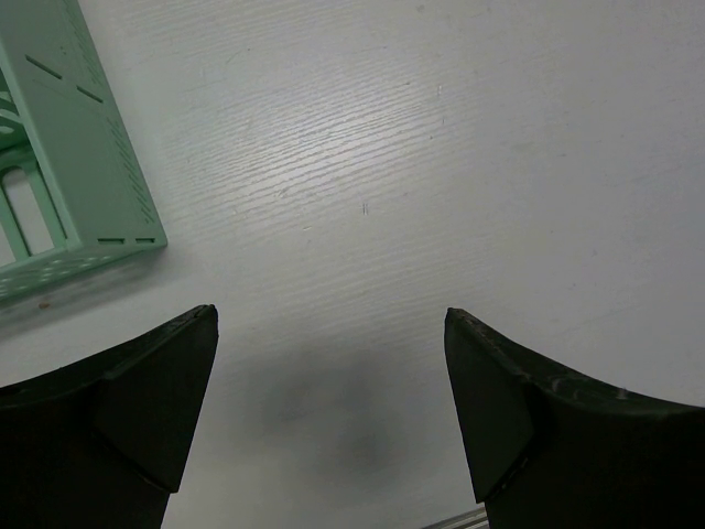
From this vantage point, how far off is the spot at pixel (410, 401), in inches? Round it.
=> Its depth is about 10 inches.
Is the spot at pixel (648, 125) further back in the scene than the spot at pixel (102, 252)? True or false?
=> true
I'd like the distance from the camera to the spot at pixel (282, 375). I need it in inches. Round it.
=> It's about 10 inches away.
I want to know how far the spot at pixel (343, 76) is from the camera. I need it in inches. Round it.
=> 10 inches, roughly.
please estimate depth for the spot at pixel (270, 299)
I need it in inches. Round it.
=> 10 inches or so.
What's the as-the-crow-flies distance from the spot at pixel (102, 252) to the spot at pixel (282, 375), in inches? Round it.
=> Around 5 inches.
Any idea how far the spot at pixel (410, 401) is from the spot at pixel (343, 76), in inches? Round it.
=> roughly 8 inches
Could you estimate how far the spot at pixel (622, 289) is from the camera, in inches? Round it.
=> The depth is 10 inches.
